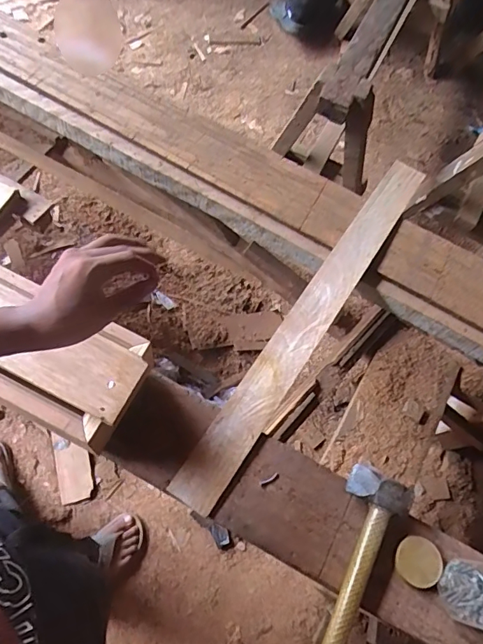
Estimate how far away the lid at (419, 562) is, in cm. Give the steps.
Edge pixels: (419, 536), (419, 589)
Actual size ≈ 7.3 cm
Apparent size = 589 − 536 = 53 px
Focal length ≈ 470 px
Depth = focal length × actual size ÷ apparent size = 470 × 7.3 ÷ 53 = 64.7 cm
